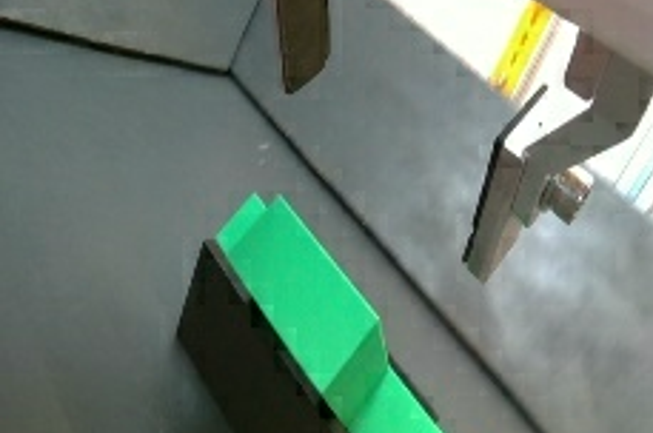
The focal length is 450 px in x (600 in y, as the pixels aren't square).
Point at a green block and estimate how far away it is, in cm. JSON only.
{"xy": [326, 323], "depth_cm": 16.9}
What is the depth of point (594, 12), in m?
0.06
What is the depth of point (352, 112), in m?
0.50
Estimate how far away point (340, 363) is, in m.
0.16
